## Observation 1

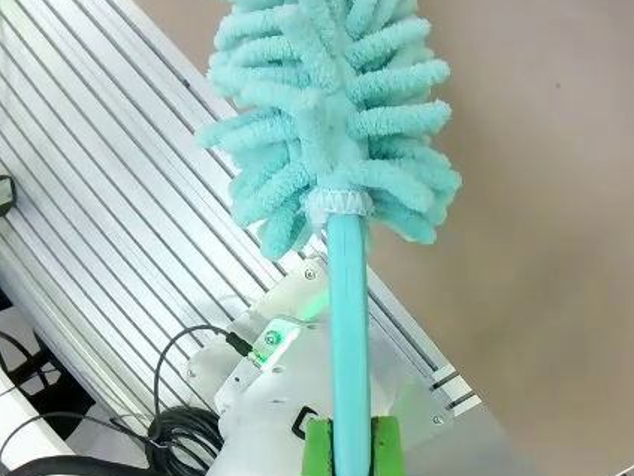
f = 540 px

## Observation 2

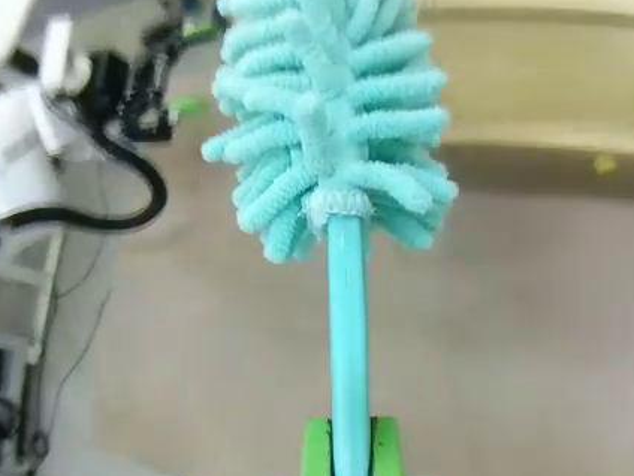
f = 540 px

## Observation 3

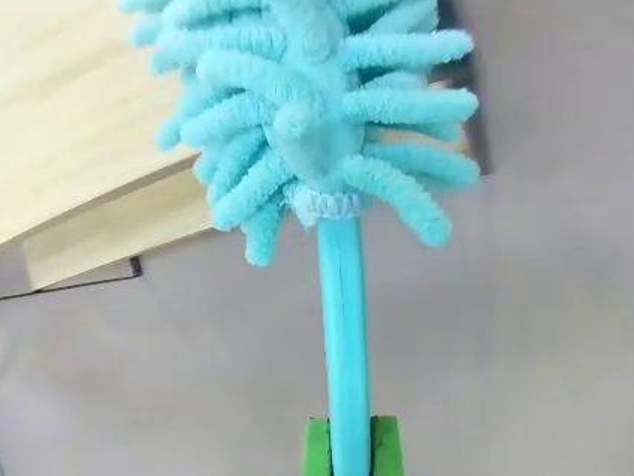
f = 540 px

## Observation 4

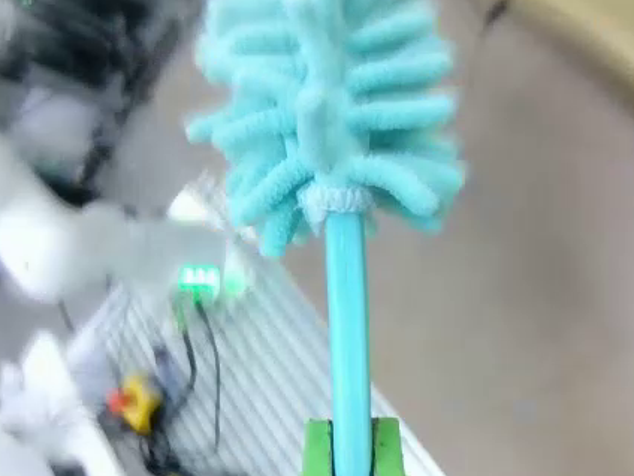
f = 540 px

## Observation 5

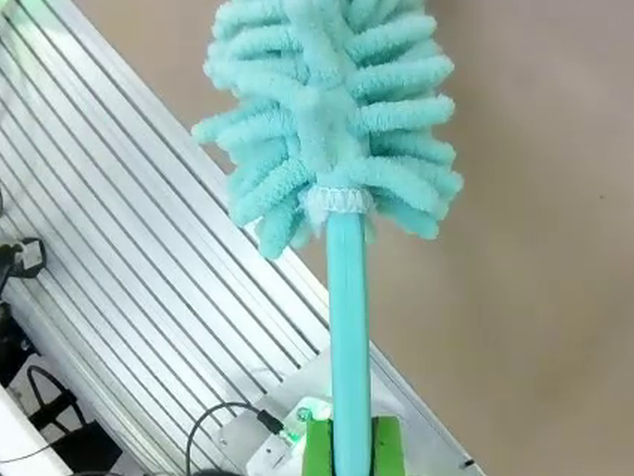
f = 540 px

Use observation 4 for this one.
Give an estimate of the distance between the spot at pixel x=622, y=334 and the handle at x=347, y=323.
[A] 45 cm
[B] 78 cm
A
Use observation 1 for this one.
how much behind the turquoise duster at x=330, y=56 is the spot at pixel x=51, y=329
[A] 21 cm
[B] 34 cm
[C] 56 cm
C
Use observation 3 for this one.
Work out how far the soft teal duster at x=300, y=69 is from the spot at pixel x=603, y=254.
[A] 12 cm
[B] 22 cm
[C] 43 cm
C
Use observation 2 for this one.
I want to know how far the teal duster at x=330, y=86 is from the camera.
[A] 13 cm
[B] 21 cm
A
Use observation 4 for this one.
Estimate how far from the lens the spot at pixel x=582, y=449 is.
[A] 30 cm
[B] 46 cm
B
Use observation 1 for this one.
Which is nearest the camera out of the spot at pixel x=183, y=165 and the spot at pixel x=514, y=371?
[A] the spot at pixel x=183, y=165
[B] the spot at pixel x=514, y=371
B
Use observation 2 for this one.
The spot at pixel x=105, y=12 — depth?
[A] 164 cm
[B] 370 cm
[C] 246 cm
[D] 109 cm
C
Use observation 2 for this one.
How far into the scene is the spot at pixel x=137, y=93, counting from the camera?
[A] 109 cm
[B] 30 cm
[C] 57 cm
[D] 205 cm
C
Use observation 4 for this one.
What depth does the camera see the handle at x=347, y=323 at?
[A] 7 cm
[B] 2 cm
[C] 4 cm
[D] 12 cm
D
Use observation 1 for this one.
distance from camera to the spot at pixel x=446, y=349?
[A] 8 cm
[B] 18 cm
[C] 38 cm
C
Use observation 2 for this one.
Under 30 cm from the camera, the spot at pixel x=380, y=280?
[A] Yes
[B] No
B
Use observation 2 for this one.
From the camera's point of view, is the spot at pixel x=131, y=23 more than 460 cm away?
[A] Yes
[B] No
B
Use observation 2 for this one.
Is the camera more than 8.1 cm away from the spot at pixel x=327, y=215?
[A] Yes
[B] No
A
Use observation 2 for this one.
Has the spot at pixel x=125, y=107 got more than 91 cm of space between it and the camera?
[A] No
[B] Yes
A
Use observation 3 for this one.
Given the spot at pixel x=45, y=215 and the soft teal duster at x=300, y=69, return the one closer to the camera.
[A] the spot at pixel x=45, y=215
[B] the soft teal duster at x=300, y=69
B
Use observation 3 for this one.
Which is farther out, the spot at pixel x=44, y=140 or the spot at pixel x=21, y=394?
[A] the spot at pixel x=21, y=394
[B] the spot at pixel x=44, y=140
A
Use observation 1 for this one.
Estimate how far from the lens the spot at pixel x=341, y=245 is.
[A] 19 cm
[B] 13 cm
B
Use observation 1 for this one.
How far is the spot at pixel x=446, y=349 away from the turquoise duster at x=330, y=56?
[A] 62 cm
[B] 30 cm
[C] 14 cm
B
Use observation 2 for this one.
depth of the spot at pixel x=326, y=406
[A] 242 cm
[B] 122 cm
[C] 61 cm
C
